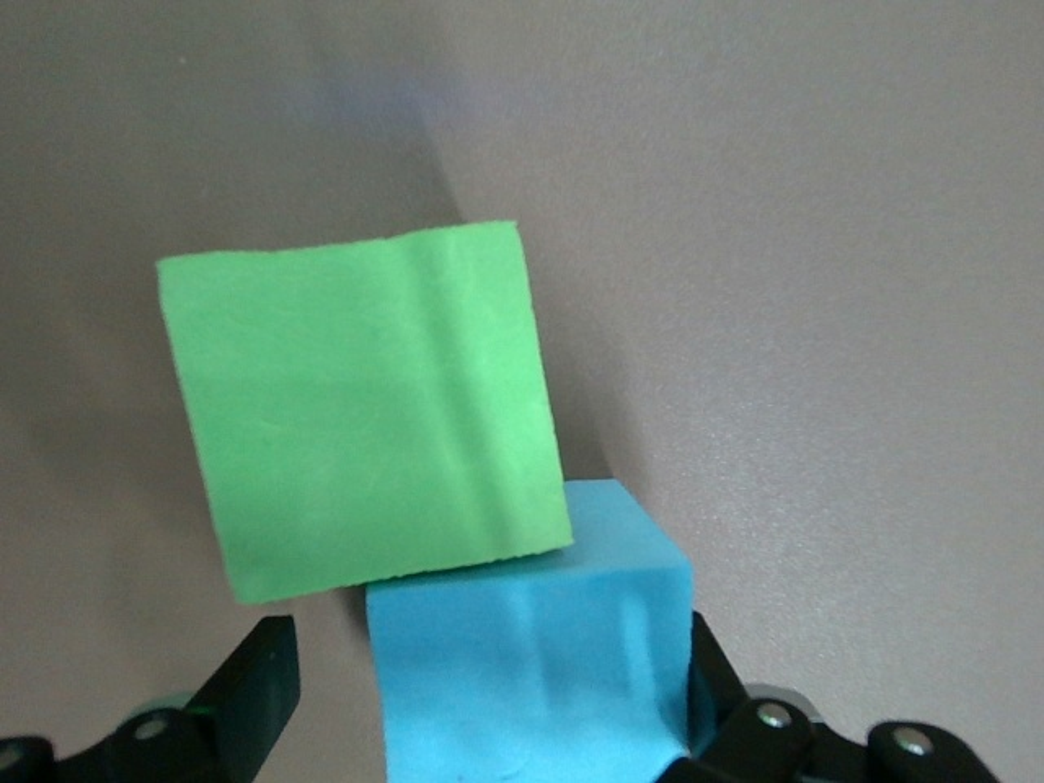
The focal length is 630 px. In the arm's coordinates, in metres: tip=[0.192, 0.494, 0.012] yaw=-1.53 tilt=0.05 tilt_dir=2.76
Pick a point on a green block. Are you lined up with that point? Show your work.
Green block: pixel (364, 390)
Going straight down, the gripper lands at: (484, 623)
Gap right in the image ≈ -0.014 m
Gap up in the image ≈ 0.069 m
Image right, in the arm's axes = (cos(yaw), sin(yaw)) = (cos(-1.53), sin(-1.53)) = (0.041, -0.999)
Image up, in the arm's axes = (-sin(yaw), cos(yaw)) = (0.999, 0.041)
Move = gap right * image right + gap up * image up = -0.014 * (0.041, -0.999) + 0.069 * (0.999, 0.041) = (0.068, 0.017) m
New position = tip + move = (0.192, 0.494) + (0.068, 0.017) = (0.260, 0.511) m
Distance to move = sqrt(0.068^2 + 0.017^2) = 0.070 m
Lined up (within 0.02 m)? 0.070 >= 0.02, so no
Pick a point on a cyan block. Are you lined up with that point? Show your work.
Cyan block: pixel (539, 667)
Going straight down, the gripper lands at: (484, 623)
Gap right in the image ≈ 0.015 m
Gap up in the image ≈ 0.015 m (as if seen from straight overhead; perspective puts the point's pixel below the landing spot)
Image right, in the arm's axes = (cos(yaw), sin(yaw)) = (cos(-1.53), sin(-1.53)) = (0.041, -0.999)
Image up, in the arm's axes = (-sin(yaw), cos(yaw)) = (0.999, 0.041)
Move = gap right * image right + gap up * image up = 0.015 * (0.041, -0.999) + 0.015 * (0.999, 0.041) = (0.016, -0.014) m
New position = tip + move = (0.192, 0.494) + (0.016, -0.014) = (0.208, 0.480) m
Distance to move = sqrt(0.016^2 + (-0.014)^2) = 0.021 m
Lined up (within 0.02 m)? 0.021 >= 0.02, so no
